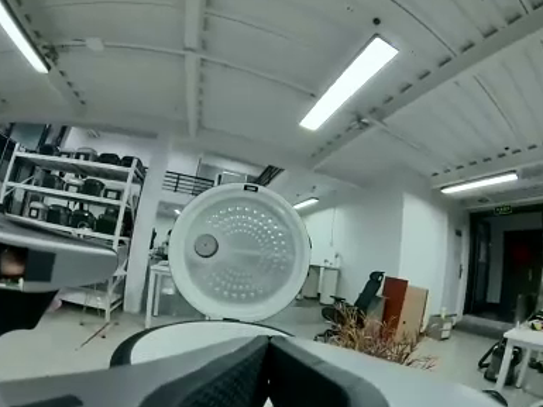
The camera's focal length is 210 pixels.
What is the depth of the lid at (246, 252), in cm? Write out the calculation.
True span ≈ 26.8 cm
Edges: (168, 252), (309, 252)
Span in pixels = 309 − 168 = 141 px
Depth = focal length × true span / span in pixels = 210 × 26.8 / 141 = 39.9 cm
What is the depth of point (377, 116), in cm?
203.6
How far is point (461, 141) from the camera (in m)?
2.087
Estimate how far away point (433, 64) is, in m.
1.258
